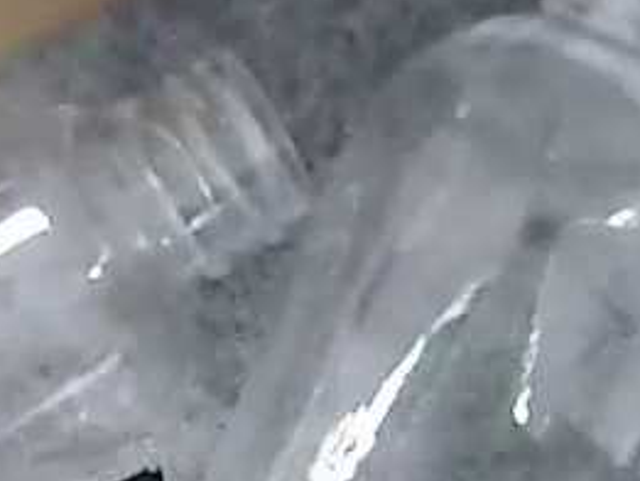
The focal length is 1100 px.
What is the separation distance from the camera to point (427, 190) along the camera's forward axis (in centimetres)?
13.0

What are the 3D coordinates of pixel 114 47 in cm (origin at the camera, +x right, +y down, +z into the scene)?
(-2.4, -2.2, 13.1)

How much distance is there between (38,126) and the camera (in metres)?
0.134

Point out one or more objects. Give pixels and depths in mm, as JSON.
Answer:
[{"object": "straddled bottle", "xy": [523, 285], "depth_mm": 131}]

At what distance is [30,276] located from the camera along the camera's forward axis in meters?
0.138

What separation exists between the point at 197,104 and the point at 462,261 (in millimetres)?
36

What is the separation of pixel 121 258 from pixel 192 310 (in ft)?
0.036

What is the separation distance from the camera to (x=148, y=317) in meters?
0.138

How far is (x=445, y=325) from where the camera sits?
5.24 inches

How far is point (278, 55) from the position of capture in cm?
12.9

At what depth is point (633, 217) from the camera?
0.420 feet

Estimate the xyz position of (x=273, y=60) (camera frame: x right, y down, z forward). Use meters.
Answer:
(-0.005, -0.021, 0.129)

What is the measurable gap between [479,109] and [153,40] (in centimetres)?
3.8

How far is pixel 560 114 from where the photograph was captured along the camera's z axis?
12.7 centimetres

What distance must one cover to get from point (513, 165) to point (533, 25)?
15mm
